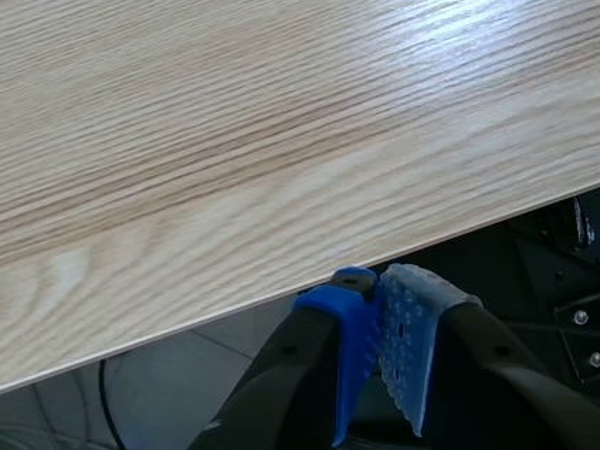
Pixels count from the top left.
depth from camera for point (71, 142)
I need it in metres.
0.182 m
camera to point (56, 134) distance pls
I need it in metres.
0.183 m
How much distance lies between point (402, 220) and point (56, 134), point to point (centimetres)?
11.2 cm
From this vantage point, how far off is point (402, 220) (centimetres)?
16.8 cm
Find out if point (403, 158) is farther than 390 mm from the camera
no
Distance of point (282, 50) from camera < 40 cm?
yes
